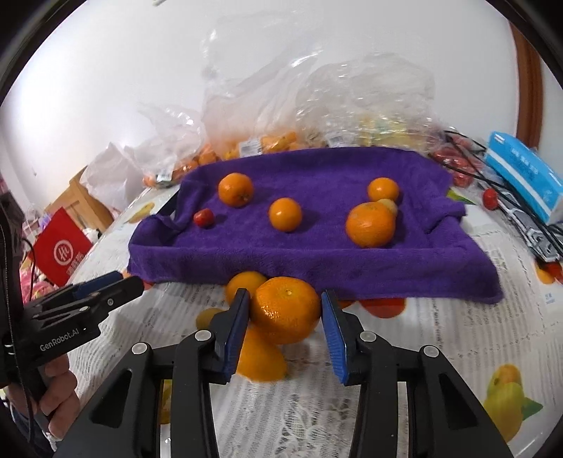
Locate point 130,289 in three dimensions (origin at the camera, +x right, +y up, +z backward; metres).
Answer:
(-0.126, -0.040, -0.139)

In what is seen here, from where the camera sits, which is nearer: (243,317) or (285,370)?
(243,317)

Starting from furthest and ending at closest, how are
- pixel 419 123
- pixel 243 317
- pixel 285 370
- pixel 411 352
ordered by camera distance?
pixel 419 123, pixel 285 370, pixel 243 317, pixel 411 352

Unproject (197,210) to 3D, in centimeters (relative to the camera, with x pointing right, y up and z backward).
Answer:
(-12.4, 4.2, -28.5)

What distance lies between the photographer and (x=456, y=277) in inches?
4.65

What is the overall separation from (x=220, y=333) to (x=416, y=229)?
0.18 metres

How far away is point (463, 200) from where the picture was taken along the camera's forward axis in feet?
0.64

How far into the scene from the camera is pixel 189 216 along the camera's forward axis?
26.9 centimetres

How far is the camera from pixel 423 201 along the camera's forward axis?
17.6cm

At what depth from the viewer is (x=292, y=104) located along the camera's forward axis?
0.988ft

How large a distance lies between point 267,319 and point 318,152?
0.26 m

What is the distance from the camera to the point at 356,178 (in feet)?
0.89

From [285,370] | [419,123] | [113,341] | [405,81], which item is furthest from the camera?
[419,123]

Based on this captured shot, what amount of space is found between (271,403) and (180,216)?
255mm

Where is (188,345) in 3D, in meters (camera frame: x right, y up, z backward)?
(-0.036, -0.039, -0.068)

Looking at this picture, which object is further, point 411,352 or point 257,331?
point 257,331

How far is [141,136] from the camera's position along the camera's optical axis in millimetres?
505

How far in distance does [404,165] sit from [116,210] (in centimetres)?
73.5

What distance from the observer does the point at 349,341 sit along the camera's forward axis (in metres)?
0.07

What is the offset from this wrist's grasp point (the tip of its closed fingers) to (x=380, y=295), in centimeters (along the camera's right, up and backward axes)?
(6.7, -0.3, -1.3)

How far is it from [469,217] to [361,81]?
0.21 meters

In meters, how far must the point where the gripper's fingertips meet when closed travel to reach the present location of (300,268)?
0.03

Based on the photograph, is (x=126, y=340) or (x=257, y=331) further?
(x=126, y=340)

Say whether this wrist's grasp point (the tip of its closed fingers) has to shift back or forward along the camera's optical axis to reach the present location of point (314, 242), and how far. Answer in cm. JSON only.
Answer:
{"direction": "forward", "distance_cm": 6.8}

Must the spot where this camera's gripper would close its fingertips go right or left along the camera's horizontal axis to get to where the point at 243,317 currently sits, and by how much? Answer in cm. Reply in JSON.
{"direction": "left", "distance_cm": 2.1}

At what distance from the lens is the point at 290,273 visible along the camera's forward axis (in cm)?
15.0

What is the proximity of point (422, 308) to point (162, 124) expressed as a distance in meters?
0.44
